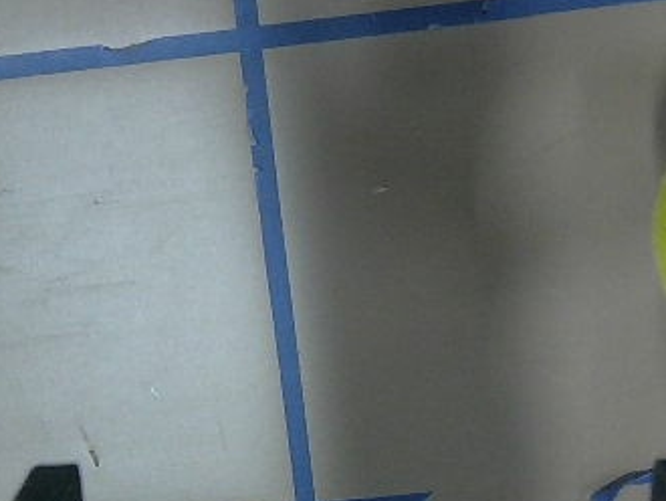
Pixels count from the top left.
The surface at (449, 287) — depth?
Roughly 44.2cm from the viewpoint.

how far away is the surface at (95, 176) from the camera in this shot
Estimated at 41.7cm.

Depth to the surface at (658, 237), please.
Maybe 33.8cm.

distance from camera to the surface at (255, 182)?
Maybe 42.2cm.

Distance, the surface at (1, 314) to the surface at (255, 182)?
roughly 13.5cm

